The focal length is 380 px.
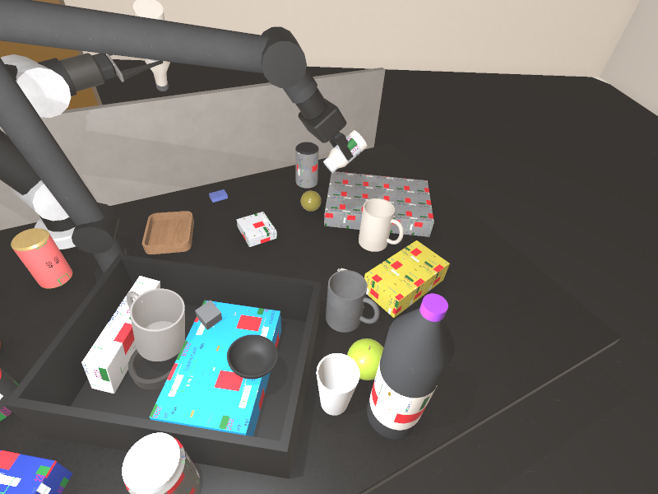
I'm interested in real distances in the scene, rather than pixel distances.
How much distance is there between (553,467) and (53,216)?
1.649 meters

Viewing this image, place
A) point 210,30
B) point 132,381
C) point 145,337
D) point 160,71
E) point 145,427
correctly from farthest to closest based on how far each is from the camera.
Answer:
1. point 160,71
2. point 132,381
3. point 145,337
4. point 210,30
5. point 145,427

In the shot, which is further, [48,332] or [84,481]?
[48,332]

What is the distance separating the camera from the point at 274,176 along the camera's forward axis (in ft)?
3.845

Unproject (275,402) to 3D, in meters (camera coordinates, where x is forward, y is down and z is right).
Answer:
(0.665, 0.272, -0.093)

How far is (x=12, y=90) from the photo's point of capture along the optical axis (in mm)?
544

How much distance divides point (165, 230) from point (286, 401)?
0.551m

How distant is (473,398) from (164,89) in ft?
3.423

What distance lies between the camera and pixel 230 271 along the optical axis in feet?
2.373

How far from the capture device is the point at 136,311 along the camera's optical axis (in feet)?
2.011

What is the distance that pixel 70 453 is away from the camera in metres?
0.594

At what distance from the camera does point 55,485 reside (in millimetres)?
540

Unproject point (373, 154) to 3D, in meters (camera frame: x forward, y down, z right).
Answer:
(1.299, -0.317, 0.151)

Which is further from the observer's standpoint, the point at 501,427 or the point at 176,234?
the point at 501,427

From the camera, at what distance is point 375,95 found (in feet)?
4.370

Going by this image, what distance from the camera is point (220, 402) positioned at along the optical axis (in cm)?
59.4

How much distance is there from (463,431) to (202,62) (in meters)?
0.728
